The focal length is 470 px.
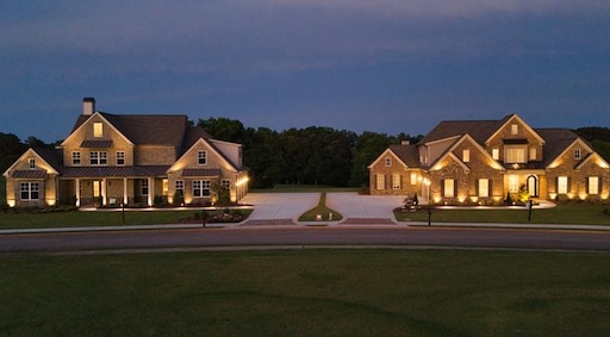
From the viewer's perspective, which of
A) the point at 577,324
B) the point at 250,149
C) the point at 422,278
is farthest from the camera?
the point at 250,149

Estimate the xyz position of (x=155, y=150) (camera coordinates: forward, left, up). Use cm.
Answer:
(4312, 1354, 162)

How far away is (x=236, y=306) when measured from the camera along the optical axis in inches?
452

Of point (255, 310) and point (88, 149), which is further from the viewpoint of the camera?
point (88, 149)

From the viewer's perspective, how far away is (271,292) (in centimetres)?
1261

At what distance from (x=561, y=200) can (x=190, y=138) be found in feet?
114

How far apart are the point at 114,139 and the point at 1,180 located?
40094 millimetres

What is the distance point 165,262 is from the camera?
16.8 metres

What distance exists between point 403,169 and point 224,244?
30.7 meters

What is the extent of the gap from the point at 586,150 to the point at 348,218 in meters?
25.6

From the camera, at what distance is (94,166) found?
4221cm

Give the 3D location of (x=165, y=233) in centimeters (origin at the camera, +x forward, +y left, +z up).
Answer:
(2459, 722, -339)

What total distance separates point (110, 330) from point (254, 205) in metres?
28.9

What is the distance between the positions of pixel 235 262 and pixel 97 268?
179 inches

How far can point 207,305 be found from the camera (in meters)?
11.6

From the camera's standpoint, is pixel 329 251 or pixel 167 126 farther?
pixel 167 126

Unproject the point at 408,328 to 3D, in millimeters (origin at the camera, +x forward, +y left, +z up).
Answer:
(9692, -2149, -3326)

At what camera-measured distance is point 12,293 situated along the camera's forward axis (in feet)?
43.0

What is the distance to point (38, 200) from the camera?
39.7 m

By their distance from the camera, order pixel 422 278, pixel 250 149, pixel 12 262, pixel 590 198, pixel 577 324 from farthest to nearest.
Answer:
pixel 250 149 > pixel 590 198 > pixel 12 262 > pixel 422 278 > pixel 577 324

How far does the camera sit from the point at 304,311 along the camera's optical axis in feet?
36.0

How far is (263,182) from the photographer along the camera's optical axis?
223ft

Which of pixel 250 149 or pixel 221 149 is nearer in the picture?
pixel 221 149
